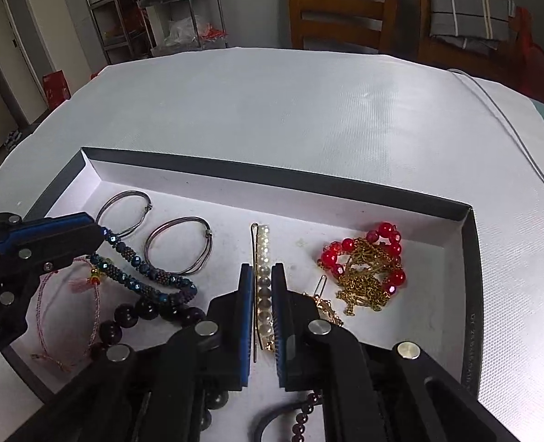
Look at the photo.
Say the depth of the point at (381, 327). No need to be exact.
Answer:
The distance between the lens and the point at (381, 327) is 14 centimeters.
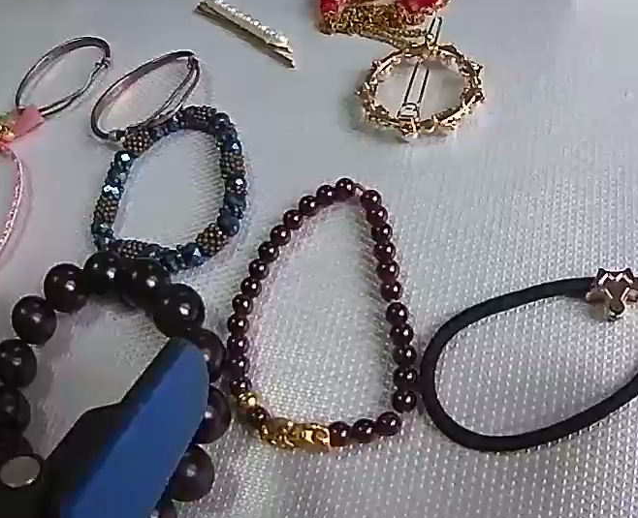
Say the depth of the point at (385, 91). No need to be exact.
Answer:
The distance between the lens and the point at (385, 91) is 19 centimeters.
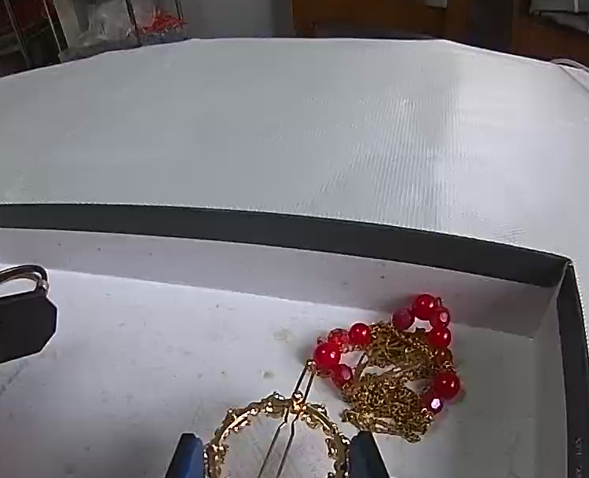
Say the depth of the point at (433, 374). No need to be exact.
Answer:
The distance between the lens and the point at (433, 374) is 15 centimeters.
